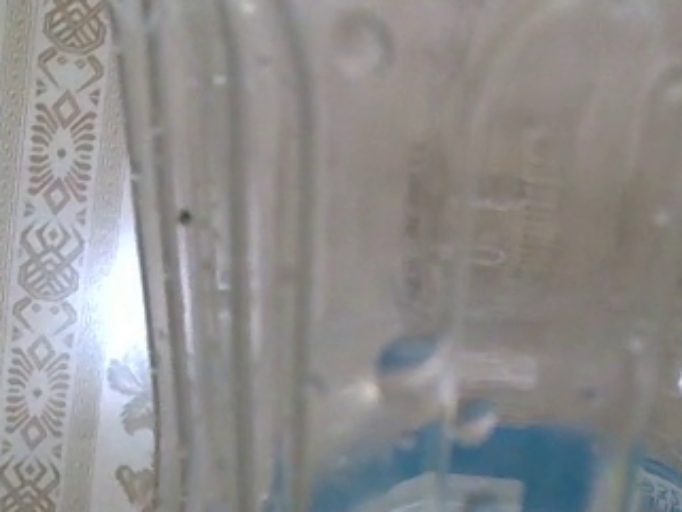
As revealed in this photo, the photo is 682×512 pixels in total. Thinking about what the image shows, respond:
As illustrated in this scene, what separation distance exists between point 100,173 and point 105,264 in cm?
5.1

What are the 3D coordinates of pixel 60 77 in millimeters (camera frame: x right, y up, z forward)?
(-149, 95, 482)

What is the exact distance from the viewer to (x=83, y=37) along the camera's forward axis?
482mm

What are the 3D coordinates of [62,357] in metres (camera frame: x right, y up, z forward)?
(-0.155, -0.059, 0.490)

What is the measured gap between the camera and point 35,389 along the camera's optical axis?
49.0 centimetres

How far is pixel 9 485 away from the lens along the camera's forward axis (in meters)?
0.49

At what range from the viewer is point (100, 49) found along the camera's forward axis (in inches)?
19.03

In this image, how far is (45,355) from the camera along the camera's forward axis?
49.0 centimetres

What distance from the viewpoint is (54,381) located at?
0.49m

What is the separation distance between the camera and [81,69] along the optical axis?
48.3 centimetres

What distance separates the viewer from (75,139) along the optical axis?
0.48 metres

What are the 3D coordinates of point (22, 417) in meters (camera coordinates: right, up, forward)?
(-0.178, -0.092, 0.490)

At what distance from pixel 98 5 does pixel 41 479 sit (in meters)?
0.27

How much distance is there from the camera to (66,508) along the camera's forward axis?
49.5 cm
